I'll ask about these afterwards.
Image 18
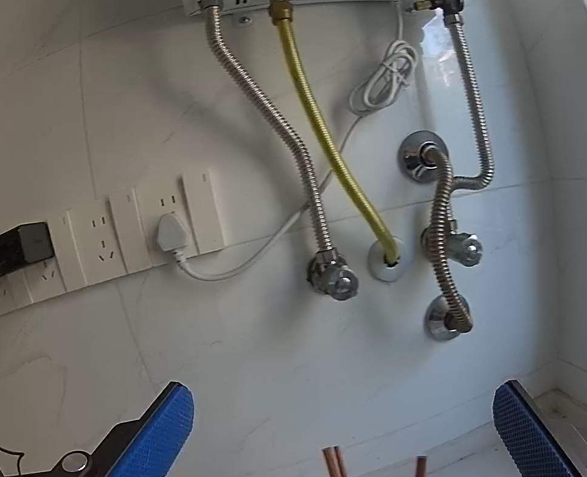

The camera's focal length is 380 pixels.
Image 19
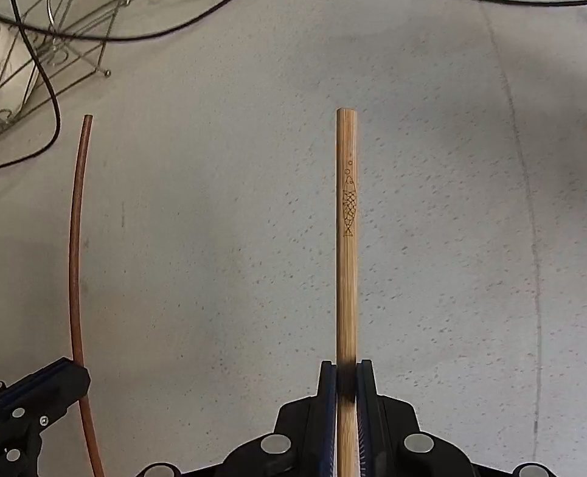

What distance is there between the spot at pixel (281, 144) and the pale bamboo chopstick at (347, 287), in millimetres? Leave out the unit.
126
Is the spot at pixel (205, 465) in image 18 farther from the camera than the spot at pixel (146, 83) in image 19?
Yes
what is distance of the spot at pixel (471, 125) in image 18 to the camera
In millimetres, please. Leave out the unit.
432
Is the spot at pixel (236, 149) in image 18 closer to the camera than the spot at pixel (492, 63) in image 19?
No
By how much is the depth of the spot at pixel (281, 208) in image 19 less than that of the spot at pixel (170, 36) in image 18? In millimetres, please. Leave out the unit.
170
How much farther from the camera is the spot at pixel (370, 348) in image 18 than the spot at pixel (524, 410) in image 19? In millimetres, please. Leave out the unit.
287
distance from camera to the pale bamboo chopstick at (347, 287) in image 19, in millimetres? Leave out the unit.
113
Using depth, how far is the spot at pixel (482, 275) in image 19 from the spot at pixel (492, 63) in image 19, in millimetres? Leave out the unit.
129
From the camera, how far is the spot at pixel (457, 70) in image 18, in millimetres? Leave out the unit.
425
